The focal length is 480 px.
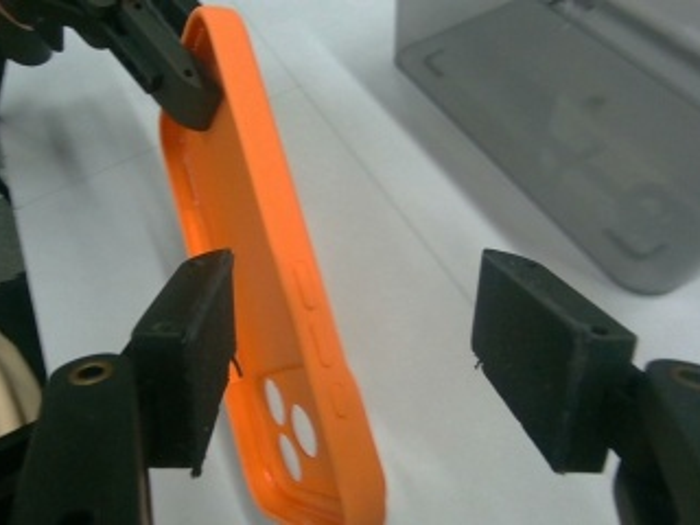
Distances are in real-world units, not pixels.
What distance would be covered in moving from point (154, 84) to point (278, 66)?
0.197 meters

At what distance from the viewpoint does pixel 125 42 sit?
0.504ft

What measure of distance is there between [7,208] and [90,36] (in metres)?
1.204

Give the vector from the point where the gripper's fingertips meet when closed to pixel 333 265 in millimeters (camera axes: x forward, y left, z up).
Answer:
(140, 9, 5)

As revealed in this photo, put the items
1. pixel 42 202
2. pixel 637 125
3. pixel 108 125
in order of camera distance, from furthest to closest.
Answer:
1. pixel 108 125
2. pixel 42 202
3. pixel 637 125

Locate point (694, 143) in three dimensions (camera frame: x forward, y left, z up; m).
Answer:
(0.169, -0.116, 0.040)

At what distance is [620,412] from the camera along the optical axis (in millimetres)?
72

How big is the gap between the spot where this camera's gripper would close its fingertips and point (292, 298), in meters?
0.019

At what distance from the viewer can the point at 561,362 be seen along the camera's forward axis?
7.6cm

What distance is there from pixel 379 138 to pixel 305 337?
0.663 feet

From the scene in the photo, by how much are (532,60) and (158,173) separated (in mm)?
216

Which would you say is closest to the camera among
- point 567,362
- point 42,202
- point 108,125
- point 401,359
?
point 567,362

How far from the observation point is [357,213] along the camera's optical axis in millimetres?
270

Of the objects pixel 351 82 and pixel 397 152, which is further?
pixel 351 82

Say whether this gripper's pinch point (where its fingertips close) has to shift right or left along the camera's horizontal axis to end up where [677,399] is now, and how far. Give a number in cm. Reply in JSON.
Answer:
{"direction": "right", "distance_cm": 4.2}

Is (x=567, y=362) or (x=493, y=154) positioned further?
(x=493, y=154)

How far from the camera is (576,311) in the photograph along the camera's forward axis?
77mm

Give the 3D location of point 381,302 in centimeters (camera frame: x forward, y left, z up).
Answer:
(24.2, -1.5, -2.0)

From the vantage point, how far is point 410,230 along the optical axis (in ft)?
0.861

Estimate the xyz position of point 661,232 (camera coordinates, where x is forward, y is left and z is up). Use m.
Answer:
(0.204, -0.127, 0.012)

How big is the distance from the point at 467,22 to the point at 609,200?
110 mm

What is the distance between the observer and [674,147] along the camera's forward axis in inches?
6.94

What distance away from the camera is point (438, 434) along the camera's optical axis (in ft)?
0.688

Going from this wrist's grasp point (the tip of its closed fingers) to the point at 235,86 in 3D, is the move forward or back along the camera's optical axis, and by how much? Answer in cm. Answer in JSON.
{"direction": "forward", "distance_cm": 3.1}

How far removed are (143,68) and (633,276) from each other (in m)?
0.228

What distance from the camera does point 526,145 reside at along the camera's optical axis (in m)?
0.249
